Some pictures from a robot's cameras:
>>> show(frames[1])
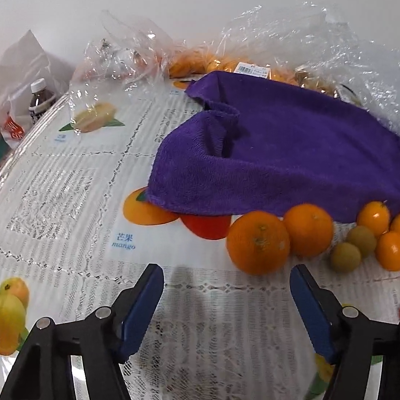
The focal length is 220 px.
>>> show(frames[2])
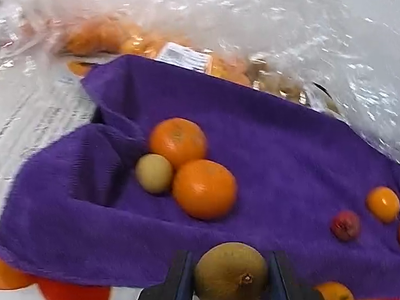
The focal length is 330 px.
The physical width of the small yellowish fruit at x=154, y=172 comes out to 1 in.
